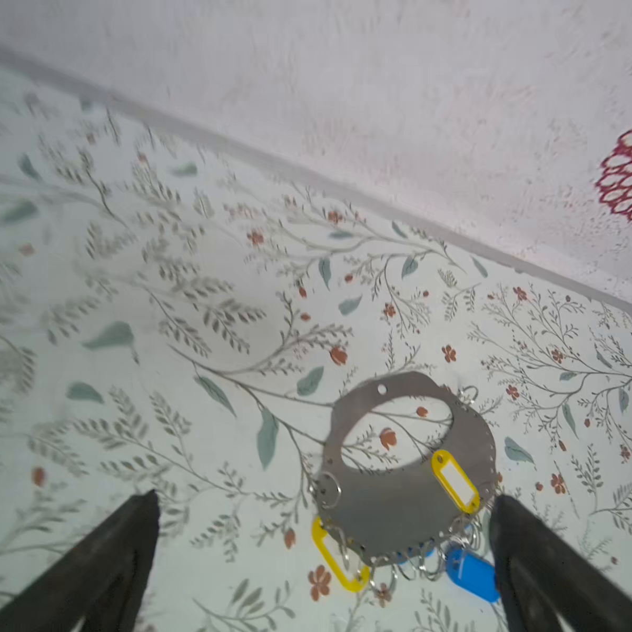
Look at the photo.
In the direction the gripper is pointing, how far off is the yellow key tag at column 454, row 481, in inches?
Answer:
Roughly 5.4 inches ahead of the tips.
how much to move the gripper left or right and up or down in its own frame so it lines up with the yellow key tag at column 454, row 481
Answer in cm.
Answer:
It's 11.2 centimeters to the right and 15.7 centimeters down.
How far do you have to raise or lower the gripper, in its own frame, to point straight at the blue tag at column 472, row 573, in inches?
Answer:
The up/down offset of the blue tag at column 472, row 573 from the tool axis, in the gripper's own frame, is 7.5 inches down.
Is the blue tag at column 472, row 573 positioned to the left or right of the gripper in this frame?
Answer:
It's right for the blue tag at column 472, row 573.
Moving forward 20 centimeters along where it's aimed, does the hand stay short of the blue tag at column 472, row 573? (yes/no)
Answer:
No
